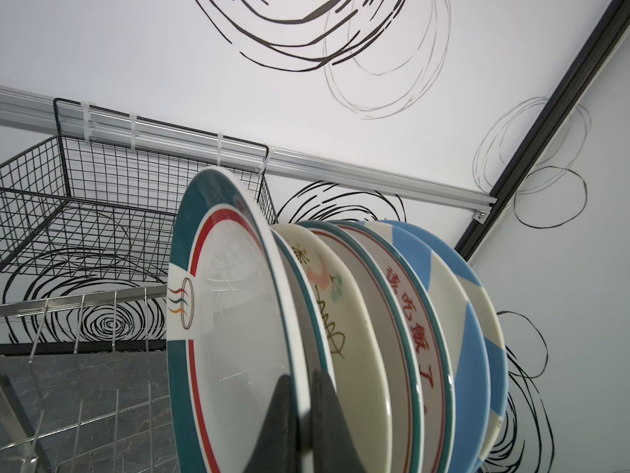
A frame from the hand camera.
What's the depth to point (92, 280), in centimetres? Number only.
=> 47.4
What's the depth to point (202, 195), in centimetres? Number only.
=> 16.5
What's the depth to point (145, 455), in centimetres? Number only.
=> 39.8
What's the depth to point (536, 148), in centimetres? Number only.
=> 55.1
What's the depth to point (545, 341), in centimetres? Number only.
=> 52.1
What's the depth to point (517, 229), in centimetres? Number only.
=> 58.5
